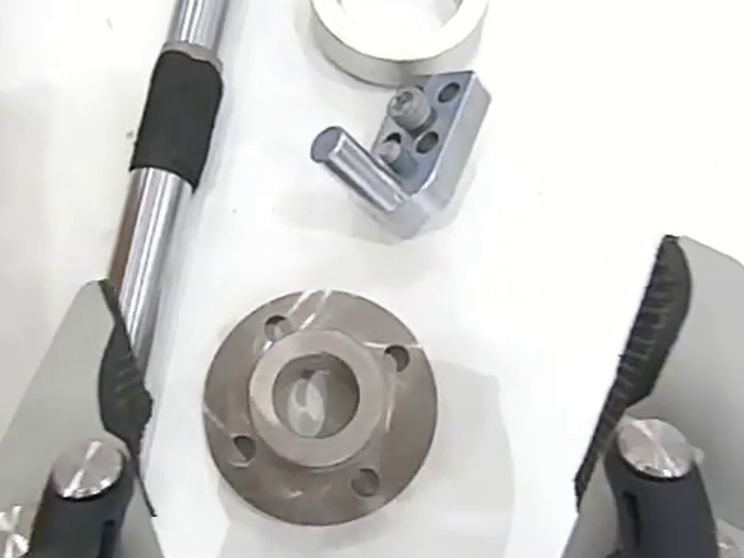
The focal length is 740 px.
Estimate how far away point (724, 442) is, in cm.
7.9
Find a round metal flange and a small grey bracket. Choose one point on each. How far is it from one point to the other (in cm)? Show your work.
Round metal flange: at (320, 401), depth ≈ 17.3 cm
Small grey bracket: at (409, 171), depth ≈ 18.2 cm
Offset across the image ≈ 5.9 cm
Depth offset = 18.2 − 17.3 = 0.9 cm
Straight-line distance = √(offset across the image² + depth offset²) = √(5.9² + 0.9²) = 6.0 cm
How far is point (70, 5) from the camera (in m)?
0.214
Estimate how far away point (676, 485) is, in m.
0.074
